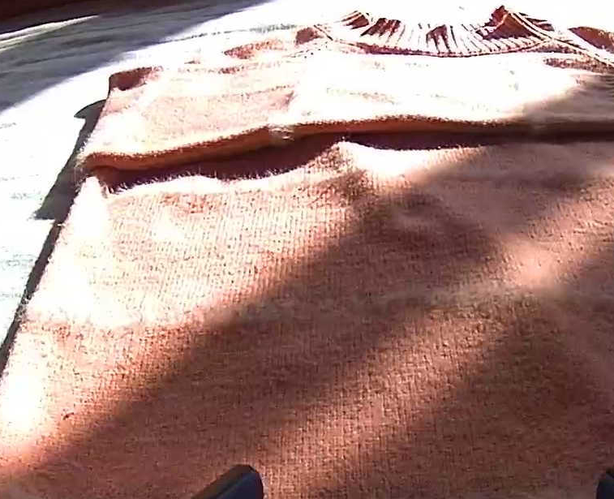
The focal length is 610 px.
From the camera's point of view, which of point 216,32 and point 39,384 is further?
point 216,32

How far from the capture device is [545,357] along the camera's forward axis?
0.210 metres

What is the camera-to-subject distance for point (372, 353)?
0.733 ft

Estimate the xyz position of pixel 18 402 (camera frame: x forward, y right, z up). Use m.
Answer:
(0.220, -0.119, -0.056)

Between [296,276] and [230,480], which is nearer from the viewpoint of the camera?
[230,480]

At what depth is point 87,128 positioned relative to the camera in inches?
16.60

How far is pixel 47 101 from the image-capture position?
1.559 feet

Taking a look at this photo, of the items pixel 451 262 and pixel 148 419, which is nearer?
pixel 148 419

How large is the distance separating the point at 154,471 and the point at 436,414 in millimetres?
101

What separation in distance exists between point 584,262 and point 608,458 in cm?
10.1

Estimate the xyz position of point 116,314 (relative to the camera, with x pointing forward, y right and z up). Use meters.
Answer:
(0.256, -0.084, -0.026)

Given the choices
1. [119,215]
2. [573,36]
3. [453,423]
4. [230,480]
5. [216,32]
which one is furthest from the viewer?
[216,32]

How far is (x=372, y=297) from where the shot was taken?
244 millimetres

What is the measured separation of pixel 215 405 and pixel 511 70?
316mm

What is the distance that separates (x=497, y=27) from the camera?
0.471 meters

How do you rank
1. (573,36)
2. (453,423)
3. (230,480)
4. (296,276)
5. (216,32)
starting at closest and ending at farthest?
1. (230,480)
2. (453,423)
3. (296,276)
4. (573,36)
5. (216,32)

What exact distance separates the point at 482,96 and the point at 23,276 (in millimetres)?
289

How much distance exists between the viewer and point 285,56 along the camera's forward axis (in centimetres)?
46.3

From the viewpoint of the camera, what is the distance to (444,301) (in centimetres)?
23.7

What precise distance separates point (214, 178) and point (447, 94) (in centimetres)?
15.5

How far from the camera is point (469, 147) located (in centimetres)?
32.4

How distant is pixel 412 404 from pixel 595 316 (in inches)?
3.43

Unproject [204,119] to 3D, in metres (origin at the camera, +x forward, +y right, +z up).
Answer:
(0.373, -0.066, 0.082)
